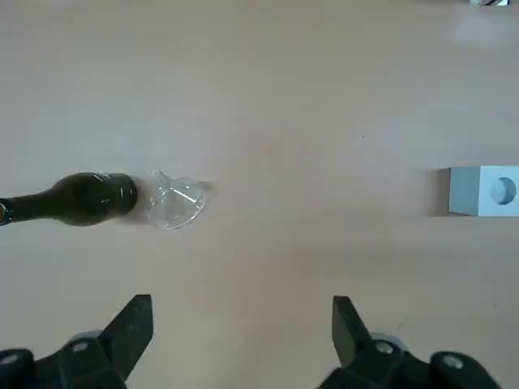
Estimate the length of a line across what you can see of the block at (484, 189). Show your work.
Actual size ≈ 9.0 cm
Edges: (484, 165), (484, 215)
Apparent size = 215 - 165 = 50 px
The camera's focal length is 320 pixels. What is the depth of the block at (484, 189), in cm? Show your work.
Depth = focal length × actual size / apparent size = 320 × 9.0 / 50 = 57.6 cm
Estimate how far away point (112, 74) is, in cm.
59.8
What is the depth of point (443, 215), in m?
0.637
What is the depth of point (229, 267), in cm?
63.1
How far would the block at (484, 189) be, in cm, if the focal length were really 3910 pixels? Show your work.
Depth = focal length × actual size / apparent size = 3910 × 9.0 / 50 = 703.8 cm
